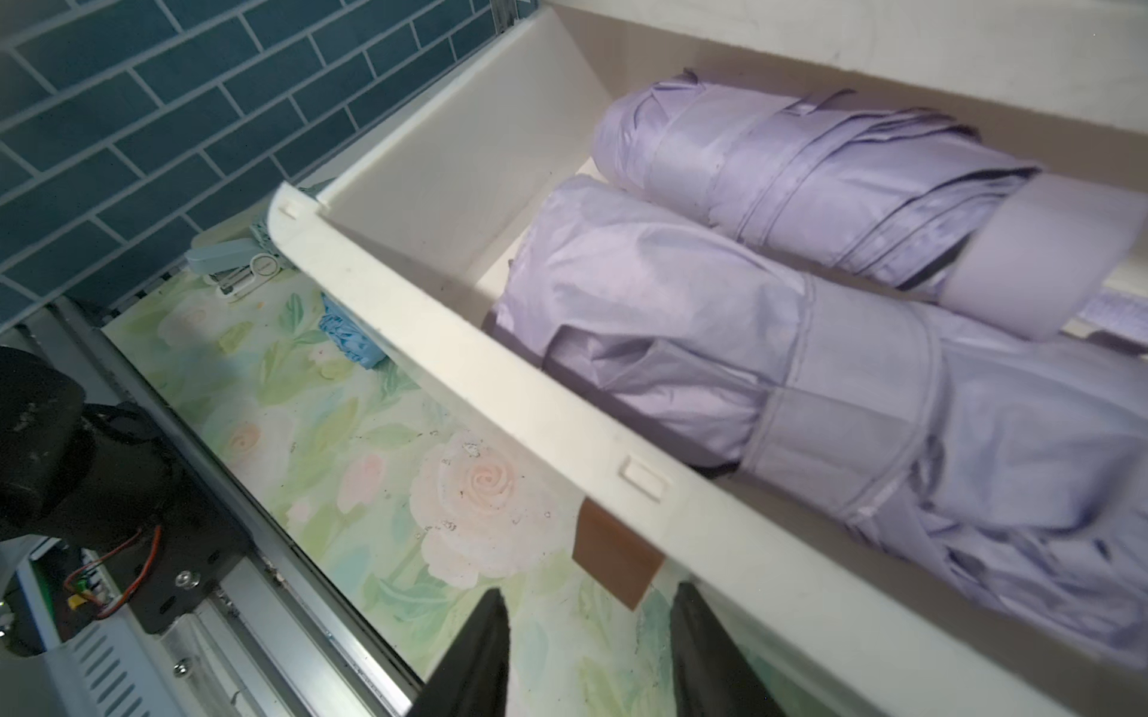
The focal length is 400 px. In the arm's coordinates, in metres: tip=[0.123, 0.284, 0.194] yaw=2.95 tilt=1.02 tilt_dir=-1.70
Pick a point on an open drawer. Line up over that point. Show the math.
Open drawer: pixel (473, 347)
Going straight down, the gripper lands at: (612, 624)
Gap right in the picture ≈ -0.021 m
Gap up in the picture ≈ 0.046 m
Picture right, in the arm's axes = (cos(yaw), sin(yaw)) = (cos(2.95), sin(2.95)) = (-0.982, 0.190)
Picture up, in the arm's axes = (-sin(yaw), cos(yaw)) = (-0.190, -0.982)
Move = gap right · picture right + gap up · picture up = -0.021 · (-0.982, 0.190) + 0.046 · (-0.190, -0.982) = (0.012, -0.049) m
Goal = tip + move = (0.123, 0.284) + (0.012, -0.049) = (0.135, 0.235) m
Length of the move = √(0.012² + (-0.049)²) = 0.050 m
Lined up before the move (within 0.02 m)? 0.050 ≥ 0.02, so no
